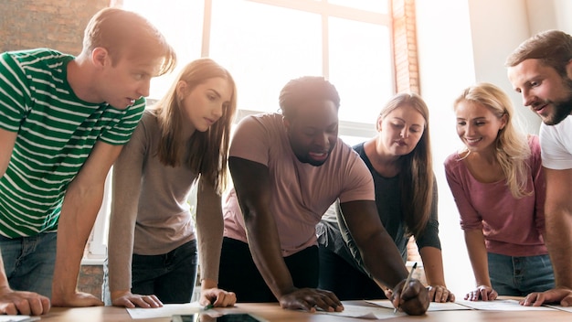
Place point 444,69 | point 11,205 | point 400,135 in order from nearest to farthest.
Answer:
point 11,205
point 400,135
point 444,69

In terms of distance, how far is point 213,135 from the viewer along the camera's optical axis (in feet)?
4.53

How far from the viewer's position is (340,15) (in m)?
4.52

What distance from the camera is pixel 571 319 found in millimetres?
936

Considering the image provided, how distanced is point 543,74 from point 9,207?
1635mm

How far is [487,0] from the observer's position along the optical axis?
3844mm

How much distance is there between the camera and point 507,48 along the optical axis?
379 centimetres

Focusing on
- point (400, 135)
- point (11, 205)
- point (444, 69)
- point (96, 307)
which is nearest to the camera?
point (96, 307)

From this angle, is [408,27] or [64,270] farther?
[408,27]

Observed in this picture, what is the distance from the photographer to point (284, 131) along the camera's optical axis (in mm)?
1327

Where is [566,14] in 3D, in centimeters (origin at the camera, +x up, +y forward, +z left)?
(112, 337, -216)

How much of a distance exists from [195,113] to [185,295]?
574 mm

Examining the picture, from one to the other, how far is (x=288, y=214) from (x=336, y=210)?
25 cm

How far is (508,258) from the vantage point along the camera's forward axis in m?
1.59

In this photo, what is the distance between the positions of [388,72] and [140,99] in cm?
375

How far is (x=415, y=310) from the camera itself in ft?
3.14

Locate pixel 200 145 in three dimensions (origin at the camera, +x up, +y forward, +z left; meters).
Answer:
(0.05, 1.37, 0.27)

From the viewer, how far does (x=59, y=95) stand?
3.49 ft

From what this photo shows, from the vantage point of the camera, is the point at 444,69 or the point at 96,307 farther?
the point at 444,69

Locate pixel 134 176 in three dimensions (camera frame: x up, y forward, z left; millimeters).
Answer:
(-39, 1130, 389)

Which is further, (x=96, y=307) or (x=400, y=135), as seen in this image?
(x=400, y=135)

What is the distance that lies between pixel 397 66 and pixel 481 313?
3827mm

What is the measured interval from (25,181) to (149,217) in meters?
0.36
